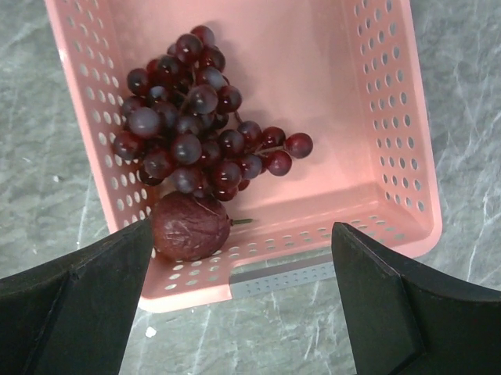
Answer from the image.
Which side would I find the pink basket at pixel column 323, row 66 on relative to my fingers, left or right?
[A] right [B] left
A
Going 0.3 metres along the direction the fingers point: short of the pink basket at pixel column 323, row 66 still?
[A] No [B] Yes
A
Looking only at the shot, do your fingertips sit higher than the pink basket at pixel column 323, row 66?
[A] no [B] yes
A
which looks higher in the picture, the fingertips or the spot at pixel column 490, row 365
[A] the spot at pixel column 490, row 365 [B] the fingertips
B
